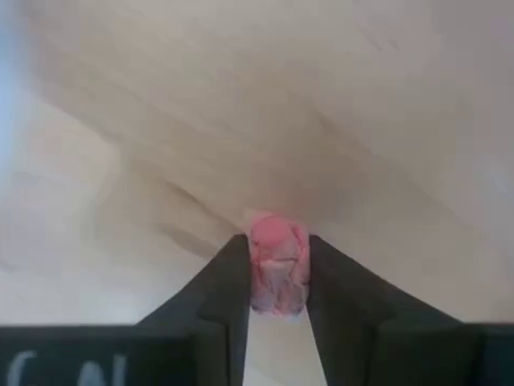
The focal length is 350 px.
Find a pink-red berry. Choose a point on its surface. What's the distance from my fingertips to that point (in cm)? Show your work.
Where the fingertips would meet: pixel (281, 250), depth ≈ 10.9 cm
Pink-red berry: pixel (276, 272), depth ≈ 10.4 cm
Ahead = object depth − fingertip depth = 10.4 − 10.9 = -0.5 cm
Right of the fingertips ≈ -0.2 cm
Down from the fingertips ≈ 0.6 cm
Distance = √(ahead² + right² + down²) = √((-0.5)² + (-0.2)² + 0.6²) = 0.8 cm
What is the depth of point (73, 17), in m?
0.106
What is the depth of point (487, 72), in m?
0.102
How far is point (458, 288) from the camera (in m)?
0.127
